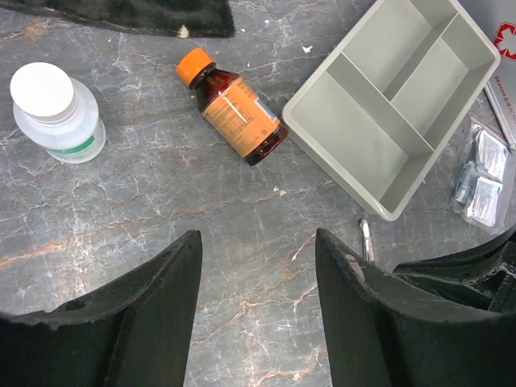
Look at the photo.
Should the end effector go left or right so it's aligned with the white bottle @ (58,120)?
To reach the white bottle @ (58,120), the hand has to go left.
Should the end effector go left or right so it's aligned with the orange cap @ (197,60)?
To reach the orange cap @ (197,60), the hand has to go left.
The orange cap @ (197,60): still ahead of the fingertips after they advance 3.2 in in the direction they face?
yes
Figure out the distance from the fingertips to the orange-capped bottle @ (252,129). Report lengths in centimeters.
Measured at the fingertips, my distance to the orange-capped bottle @ (252,129) is 14 cm.
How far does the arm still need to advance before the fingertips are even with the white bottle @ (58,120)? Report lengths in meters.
In the gripper's forward direction, the gap from the tips to the white bottle @ (58,120) measures 0.07 m.
